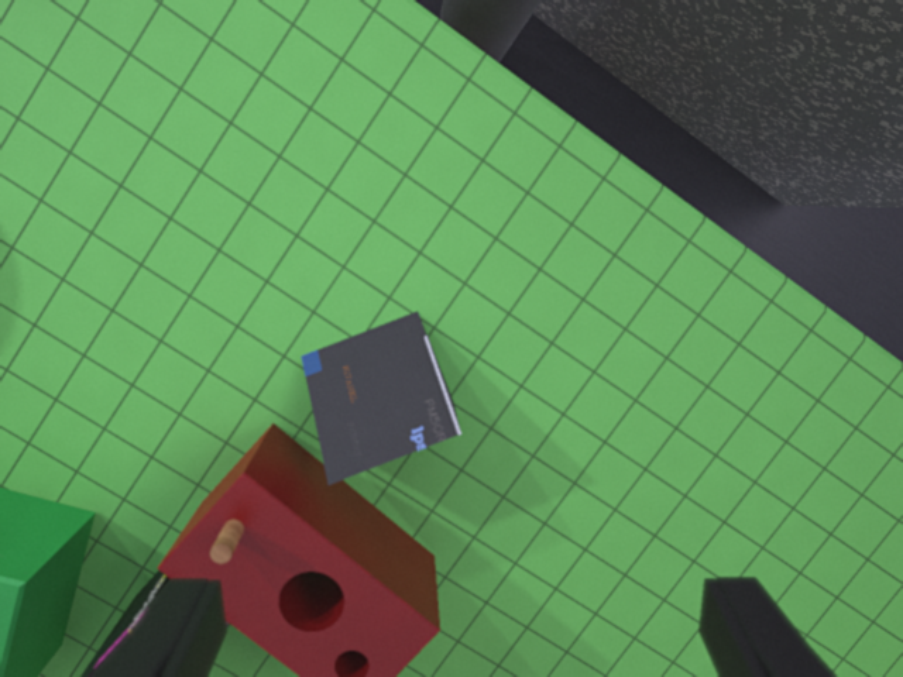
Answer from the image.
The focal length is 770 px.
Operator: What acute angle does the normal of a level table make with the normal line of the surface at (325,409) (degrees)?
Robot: 49
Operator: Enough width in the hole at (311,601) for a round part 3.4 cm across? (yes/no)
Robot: no
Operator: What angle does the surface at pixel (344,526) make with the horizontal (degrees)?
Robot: 90
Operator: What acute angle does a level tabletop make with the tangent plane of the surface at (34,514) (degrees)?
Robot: 90
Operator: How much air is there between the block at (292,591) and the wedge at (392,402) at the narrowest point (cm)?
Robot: 0.9
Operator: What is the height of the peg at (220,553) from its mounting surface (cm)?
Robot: 1.6
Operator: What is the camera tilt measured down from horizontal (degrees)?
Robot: 79
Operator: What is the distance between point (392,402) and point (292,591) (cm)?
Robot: 6.7
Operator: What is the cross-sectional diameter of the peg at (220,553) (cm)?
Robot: 0.6
